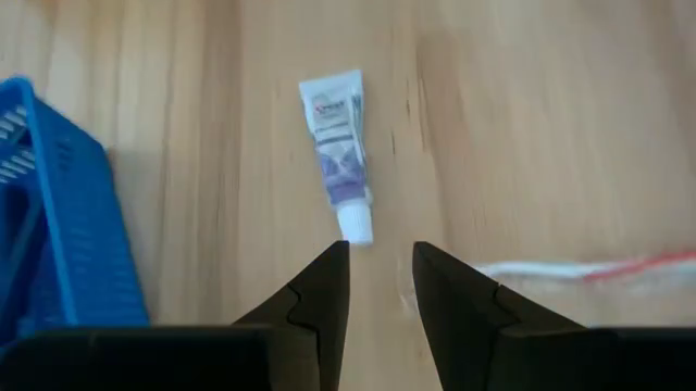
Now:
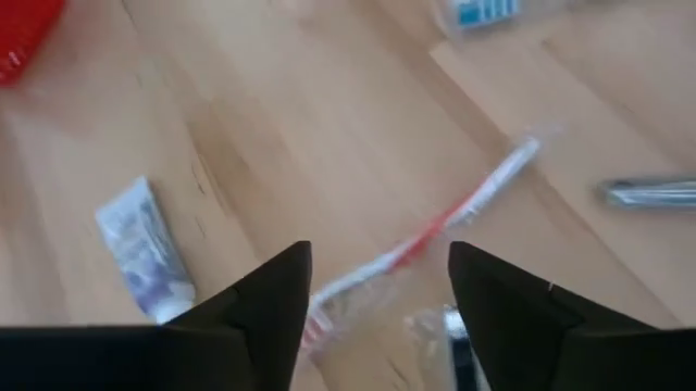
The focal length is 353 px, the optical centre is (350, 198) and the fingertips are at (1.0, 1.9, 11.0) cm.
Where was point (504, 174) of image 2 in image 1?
out of view
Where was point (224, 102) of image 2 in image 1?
[463, 37]
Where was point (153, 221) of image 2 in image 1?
[359, 117]
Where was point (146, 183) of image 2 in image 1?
[360, 77]
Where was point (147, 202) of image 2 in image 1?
[358, 96]
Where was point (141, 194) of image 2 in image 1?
[355, 87]
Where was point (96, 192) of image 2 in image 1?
[302, 61]
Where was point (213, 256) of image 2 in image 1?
[397, 177]
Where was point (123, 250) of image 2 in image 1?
[323, 131]
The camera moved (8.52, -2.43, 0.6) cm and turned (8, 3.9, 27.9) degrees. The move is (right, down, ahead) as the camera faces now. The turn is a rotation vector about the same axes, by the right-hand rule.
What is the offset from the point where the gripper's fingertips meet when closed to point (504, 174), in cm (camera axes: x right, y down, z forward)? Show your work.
Match in image 1: out of view, so can't triangulate
Estimated depth ≈ 16.2 cm
Right of the camera = (x - centre x) · depth / focal length = (504 - 350) · 16.2 / 353 = 7.1 cm
Down from the camera = (y - centre y) · depth / focal length = (174 - 198) · 16.2 / 353 = -1.1 cm
Offset = (right, down, depth) - fingertips = (7.1, -1.1, 16.2) - (1.0, 1.9, 11.0) = (6.1, -3.0, 5.2) cm
Is that point where the fingertips would close? no
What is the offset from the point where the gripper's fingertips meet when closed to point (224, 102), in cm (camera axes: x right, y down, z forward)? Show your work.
Match in image 1: (463, 37)
Lens distortion: small
Without the rotation = (463, 37) rotated by (-8, -3.9, -27.9) degrees = (362, 68)
Shift in x = 362 - 224 = 138 px
Pixels from centre = 362 - 350 = 12 px
Depth = (focal length · move right - pixels from centre · move ahead) / shift = (353 · 8.52 - 12 · 0.6) / 138 = (3007.56 - 7.2) / 138 = 3000.36 / 138 = 21.7 cm
Right of the camera = (x - centre x) · depth / focal length = (224 - 350) · 21.7 / 353 = -7.7 cm
Down from the camera = (y - centre y) · depth / focal length = (102 - 198) · 21.7 / 353 = -5.9 cm
Offset = (right, down, depth) - fingertips = (-7.7, -5.9, 21.7) - (1.0, 1.9, 11.0) = (-8.7, -7.8, 10.7) cm
Is that point where the fingertips would close? no
